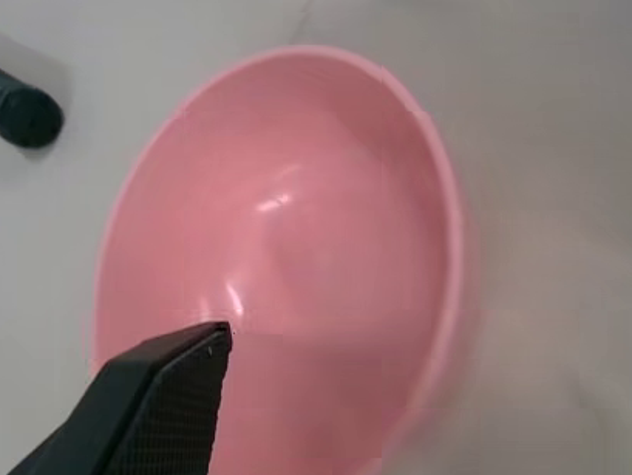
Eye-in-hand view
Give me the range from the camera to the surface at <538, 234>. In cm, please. 18.0
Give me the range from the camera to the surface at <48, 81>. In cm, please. 42.0
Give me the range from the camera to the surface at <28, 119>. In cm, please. 40.4
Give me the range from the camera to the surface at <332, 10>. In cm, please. 26.5
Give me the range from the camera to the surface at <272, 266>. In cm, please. 23.6
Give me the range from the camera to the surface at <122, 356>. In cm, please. 8.2
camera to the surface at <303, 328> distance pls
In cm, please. 22.1
